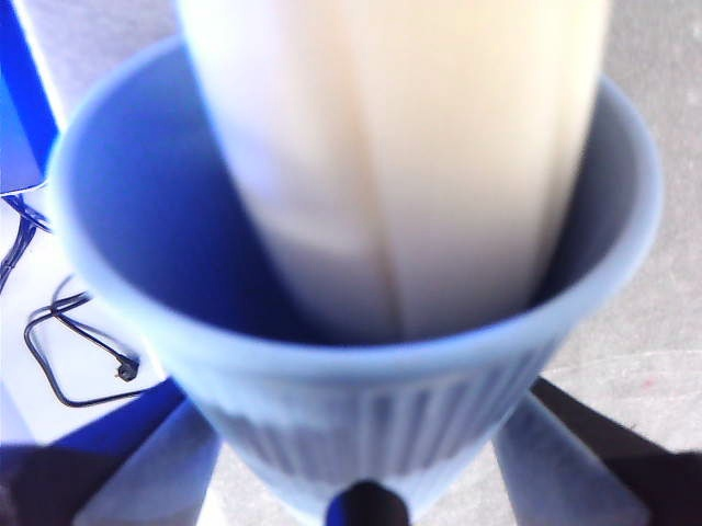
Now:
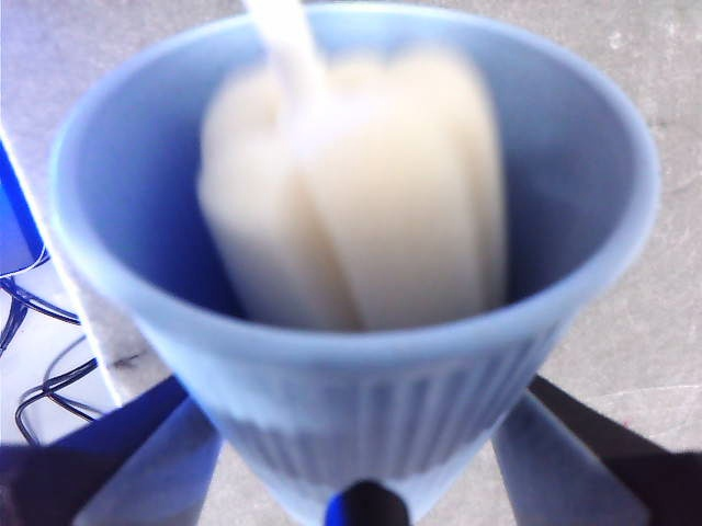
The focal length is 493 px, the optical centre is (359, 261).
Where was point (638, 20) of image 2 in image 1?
out of view
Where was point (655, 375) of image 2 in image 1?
[686, 337]
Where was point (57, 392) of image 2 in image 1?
[65, 314]
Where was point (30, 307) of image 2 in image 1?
[38, 227]
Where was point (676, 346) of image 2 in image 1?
out of view
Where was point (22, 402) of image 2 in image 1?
[30, 321]
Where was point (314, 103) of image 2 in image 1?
out of view
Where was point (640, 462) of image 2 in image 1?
on the gripper
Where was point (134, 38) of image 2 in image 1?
out of view
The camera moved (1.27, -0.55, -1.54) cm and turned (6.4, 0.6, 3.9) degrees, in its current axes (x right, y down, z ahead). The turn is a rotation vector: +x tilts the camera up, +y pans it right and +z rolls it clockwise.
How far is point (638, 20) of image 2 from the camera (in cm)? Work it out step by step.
In image 1: out of view, so can't triangulate
Depth ≈ 20.5 cm
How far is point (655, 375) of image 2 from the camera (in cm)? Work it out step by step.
In image 1: (686, 337)
Lens distortion: small
Corrected for the turn = (686, 337) rotated by (-6.4, -0.6, -3.9) degrees = (692, 371)
Shift in x = 692 - 655 = 37 px
Pixels from centre = 692 - 359 = 333 px
Depth = (focal length × move right - pixels from centre × move ahead) / shift = (493 × 1.27 - 333 × (-1.54)) / 37 = (626.11 - (-512.82)) / 37 = 1138.93 / 37 = 30.8 cm
